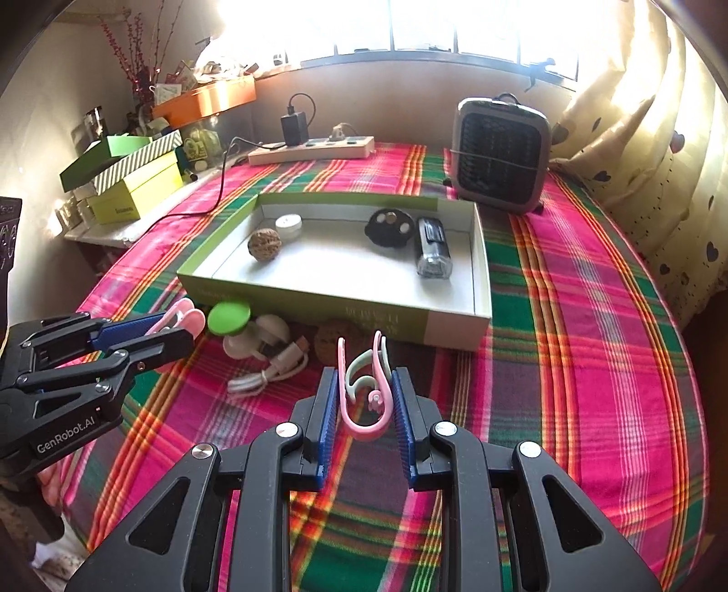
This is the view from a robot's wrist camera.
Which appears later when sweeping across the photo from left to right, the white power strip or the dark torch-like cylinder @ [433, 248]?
The dark torch-like cylinder.
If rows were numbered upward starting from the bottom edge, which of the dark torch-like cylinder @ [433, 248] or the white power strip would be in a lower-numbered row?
The dark torch-like cylinder.
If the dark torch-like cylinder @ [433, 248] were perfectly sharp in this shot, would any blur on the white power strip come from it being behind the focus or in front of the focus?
Behind the focus.
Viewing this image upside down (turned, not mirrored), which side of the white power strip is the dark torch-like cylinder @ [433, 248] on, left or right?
Left.
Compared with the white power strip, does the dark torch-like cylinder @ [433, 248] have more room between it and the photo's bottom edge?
No.
